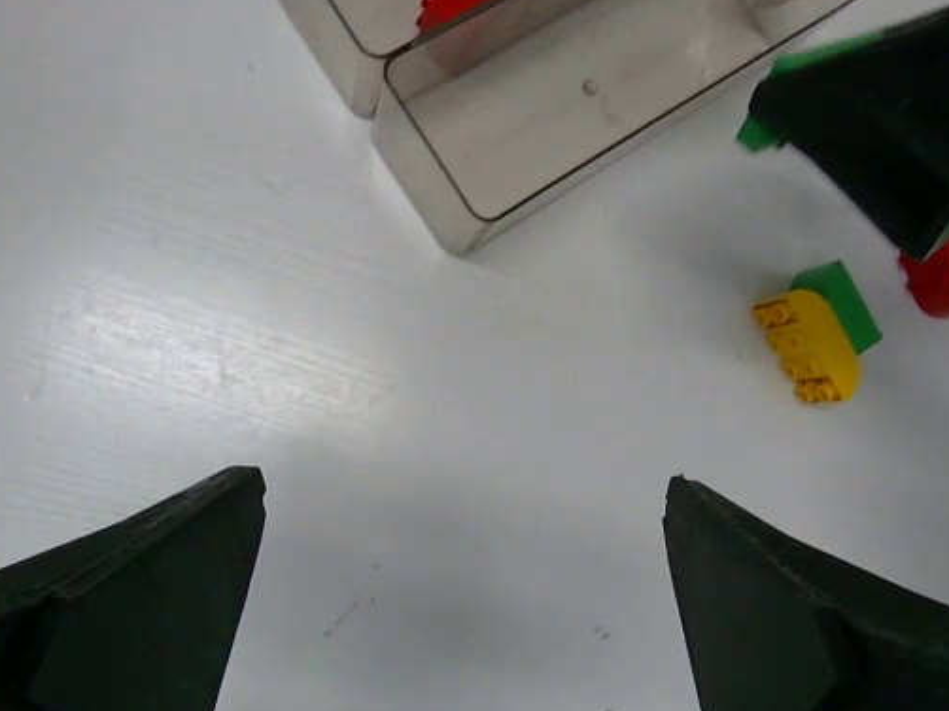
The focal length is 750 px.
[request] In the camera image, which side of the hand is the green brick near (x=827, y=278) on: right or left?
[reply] right
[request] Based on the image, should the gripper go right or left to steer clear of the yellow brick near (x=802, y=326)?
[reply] left
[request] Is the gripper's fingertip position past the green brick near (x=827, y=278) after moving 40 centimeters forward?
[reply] yes
